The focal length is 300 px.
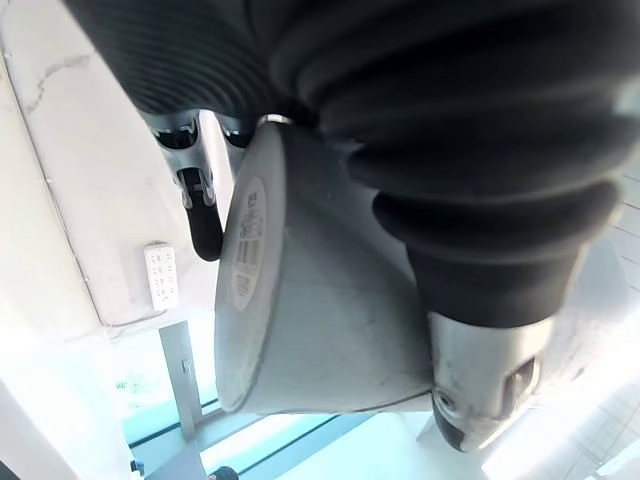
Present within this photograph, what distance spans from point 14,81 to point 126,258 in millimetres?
437

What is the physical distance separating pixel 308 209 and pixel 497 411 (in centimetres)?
7.5

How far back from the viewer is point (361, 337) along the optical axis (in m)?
0.08

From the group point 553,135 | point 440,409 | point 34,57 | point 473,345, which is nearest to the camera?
point 553,135

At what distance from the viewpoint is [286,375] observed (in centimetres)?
8.2

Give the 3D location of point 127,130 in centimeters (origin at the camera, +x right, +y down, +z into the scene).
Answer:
(-42.4, -25.0, 63.9)

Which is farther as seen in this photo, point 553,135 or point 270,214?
point 270,214

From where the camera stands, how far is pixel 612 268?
98mm

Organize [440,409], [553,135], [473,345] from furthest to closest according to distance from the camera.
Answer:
1. [440,409]
2. [473,345]
3. [553,135]

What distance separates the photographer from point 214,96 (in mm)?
83

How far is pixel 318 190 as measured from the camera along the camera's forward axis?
0.08m

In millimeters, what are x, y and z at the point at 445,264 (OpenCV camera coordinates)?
(24, 3, 62)

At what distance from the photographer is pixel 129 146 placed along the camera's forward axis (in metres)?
0.66

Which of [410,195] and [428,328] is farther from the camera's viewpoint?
[428,328]

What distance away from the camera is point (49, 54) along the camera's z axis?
515mm

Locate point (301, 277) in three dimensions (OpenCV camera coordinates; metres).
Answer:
(-0.007, 0.007, 0.076)

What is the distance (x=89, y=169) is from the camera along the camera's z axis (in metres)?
0.64

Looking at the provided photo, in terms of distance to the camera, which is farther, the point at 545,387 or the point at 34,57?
the point at 34,57

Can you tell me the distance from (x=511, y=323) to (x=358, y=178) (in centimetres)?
4.6

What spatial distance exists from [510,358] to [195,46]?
0.328 feet

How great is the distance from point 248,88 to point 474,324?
8.1cm

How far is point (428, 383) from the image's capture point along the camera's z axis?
0.10 metres

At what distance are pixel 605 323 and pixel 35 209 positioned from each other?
67.9cm
